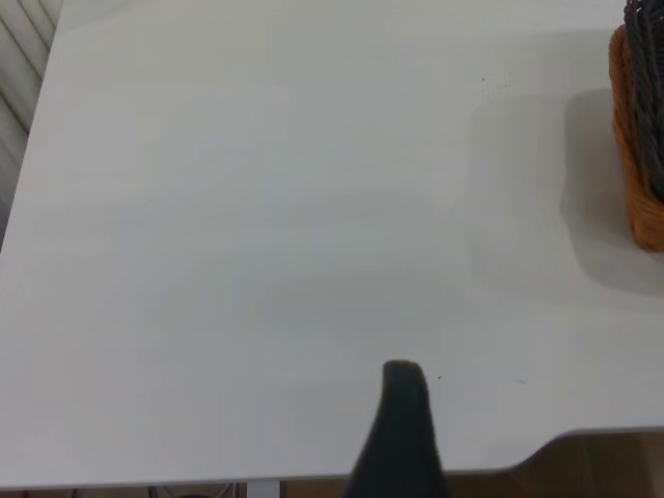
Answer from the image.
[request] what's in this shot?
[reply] A mostly empty white tabletop seen from above, with part of an orange-brown and black woven object at the right edge and a dark gripper finger at the bottom.
[request] What's the camera's distance to the brown basket near [638, 175]? Round it.
[reply] 45 cm.
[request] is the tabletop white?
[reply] Yes, it's white.
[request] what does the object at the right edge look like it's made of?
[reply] Woven cord or wicker-like strands
[request] Checking: how far is the black basket near [644, 93] from my camera right now? Round it.
[reply] 45 cm.
